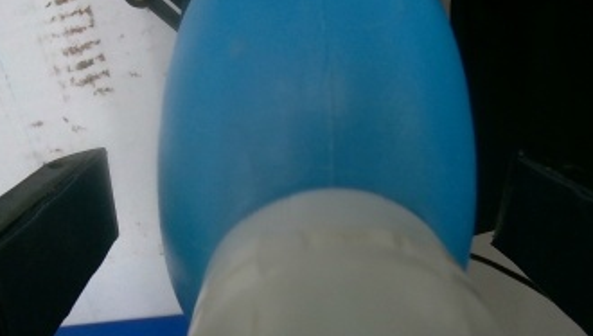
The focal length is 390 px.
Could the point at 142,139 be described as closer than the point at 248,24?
No

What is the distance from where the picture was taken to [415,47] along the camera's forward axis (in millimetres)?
83

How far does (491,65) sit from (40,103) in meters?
0.386

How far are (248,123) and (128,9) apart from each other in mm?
225

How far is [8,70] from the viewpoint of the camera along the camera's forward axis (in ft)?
0.853

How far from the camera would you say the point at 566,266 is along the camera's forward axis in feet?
0.260

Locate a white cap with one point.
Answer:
[335, 284]

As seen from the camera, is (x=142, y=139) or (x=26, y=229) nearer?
(x=26, y=229)

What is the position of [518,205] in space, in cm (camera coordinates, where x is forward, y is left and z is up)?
(8.9, -4.8, -0.8)

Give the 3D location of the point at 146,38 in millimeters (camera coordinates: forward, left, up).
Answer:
(258, 104, 90)

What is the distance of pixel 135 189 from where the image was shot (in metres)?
0.294

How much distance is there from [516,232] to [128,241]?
290 mm

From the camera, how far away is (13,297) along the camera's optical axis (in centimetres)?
5.9

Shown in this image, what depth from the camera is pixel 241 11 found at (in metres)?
0.082

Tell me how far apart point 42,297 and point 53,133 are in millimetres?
256

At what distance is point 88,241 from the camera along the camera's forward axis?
8.1 centimetres

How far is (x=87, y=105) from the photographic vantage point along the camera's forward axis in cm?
27.1

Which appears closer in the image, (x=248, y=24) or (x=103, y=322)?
(x=248, y=24)
